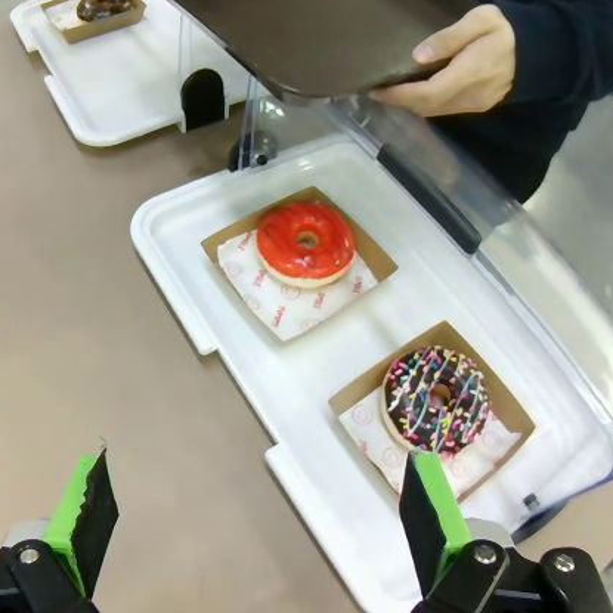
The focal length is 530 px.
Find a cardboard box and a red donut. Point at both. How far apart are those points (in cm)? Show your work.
Cardboard box: pixel (76, 31), depth ~ 69.9 cm
Red donut: pixel (306, 240), depth ~ 49.9 cm
Offset in the image plane ~ 47.6 cm
Depth offset = 69.9 - 49.9 = 20.0 cm
Straight-line distance = sqrt(offset in the image plane**2 + depth offset**2) = sqrt(47.6**2 + 20.0**2) = 51.6 cm
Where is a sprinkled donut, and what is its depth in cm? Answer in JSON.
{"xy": [437, 408], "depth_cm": 41.3}
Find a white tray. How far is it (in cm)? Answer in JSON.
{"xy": [112, 83], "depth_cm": 66.2}
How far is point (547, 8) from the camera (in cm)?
32.3
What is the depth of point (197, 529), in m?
0.395
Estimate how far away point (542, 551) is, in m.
0.391
